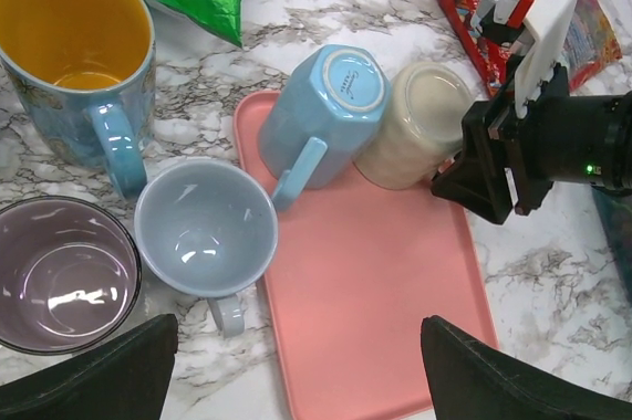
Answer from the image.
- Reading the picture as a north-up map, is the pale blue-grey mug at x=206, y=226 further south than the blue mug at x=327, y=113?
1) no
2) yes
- 2
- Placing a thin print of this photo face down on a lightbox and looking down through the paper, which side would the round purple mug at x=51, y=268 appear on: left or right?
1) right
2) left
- 1
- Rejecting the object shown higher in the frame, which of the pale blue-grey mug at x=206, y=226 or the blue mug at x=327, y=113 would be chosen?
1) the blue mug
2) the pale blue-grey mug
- 2
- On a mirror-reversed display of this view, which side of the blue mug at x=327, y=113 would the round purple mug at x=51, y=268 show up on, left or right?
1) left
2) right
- 2
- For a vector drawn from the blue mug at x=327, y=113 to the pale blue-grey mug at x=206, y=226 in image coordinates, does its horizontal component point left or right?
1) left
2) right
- 1
